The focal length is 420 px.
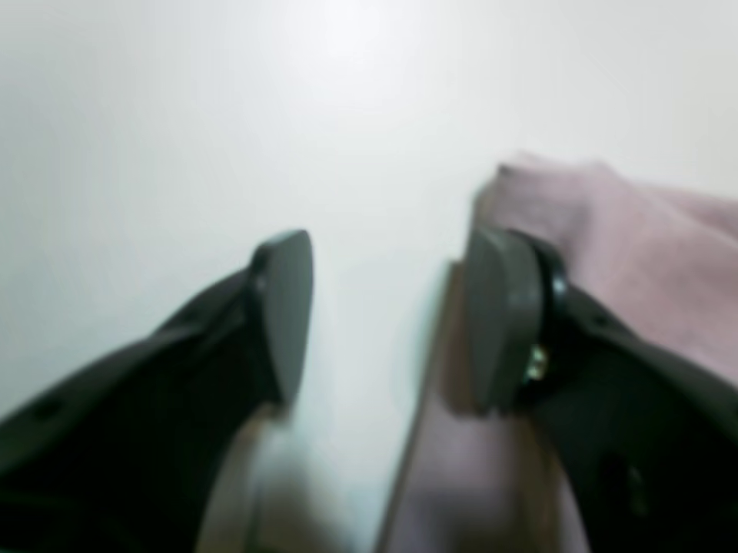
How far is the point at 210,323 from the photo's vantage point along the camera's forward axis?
0.253ft

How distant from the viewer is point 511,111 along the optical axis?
12.3 centimetres

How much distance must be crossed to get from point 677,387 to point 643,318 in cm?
7.6

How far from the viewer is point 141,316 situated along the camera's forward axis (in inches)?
4.63

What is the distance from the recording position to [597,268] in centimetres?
12.2

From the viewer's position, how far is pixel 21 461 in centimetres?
4.8

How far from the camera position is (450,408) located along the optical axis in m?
0.118

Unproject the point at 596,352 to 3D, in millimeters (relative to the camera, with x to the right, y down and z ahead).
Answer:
(41, 14, 72)

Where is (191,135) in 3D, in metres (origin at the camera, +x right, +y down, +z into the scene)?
(-0.048, -0.039, 0.118)

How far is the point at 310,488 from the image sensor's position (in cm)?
12.4

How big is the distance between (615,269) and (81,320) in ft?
0.502

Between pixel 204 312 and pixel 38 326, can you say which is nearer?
pixel 204 312

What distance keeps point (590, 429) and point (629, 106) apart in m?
0.103

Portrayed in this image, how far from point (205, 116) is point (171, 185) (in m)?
0.021

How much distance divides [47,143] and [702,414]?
15.5 cm

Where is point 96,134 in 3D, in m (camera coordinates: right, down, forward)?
(-0.073, -0.038, 0.117)

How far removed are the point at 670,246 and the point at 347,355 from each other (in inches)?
4.14

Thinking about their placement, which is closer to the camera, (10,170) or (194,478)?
(194,478)

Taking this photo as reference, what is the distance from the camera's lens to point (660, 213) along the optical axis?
0.408 feet

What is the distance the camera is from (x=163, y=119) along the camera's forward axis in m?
0.118
